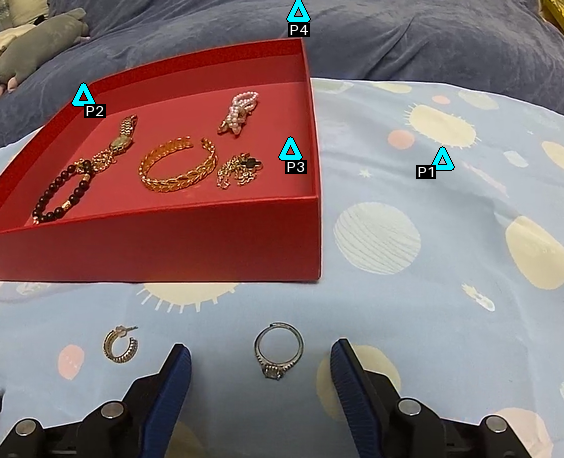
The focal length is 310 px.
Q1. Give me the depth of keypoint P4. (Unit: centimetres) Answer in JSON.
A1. {"estimate_cm": 64.3}

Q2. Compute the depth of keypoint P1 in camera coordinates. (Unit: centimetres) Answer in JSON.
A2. {"estimate_cm": 18.9}

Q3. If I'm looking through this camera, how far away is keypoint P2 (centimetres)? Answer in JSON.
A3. {"estimate_cm": 27.5}

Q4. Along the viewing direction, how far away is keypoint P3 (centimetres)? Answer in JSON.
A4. {"estimate_cm": 21.4}

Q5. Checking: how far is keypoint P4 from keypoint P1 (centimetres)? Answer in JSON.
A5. {"estimate_cm": 67.5}

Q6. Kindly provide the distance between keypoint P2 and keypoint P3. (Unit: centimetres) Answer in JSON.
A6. {"estimate_cm": 25.0}

